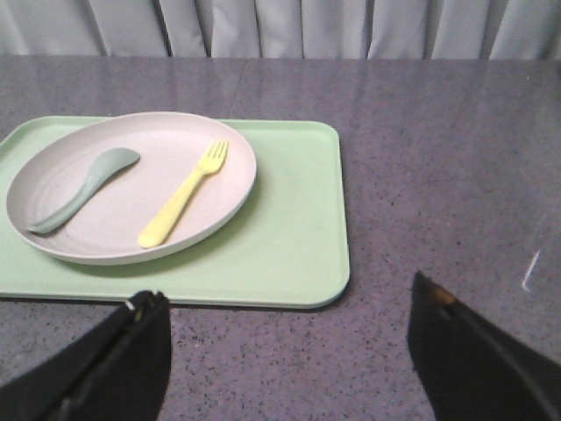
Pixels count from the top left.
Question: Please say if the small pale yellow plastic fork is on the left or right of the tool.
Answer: left

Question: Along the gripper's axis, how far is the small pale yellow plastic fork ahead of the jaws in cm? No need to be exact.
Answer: 25

